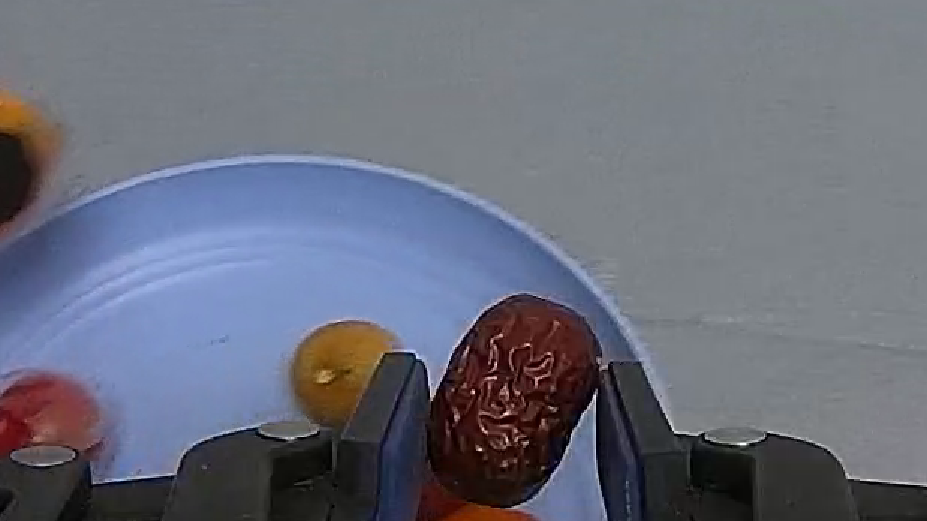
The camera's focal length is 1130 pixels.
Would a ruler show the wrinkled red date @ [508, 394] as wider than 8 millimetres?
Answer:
yes
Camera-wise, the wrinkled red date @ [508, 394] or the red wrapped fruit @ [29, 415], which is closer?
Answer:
wrinkled red date
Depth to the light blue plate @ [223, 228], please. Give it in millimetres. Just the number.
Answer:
306
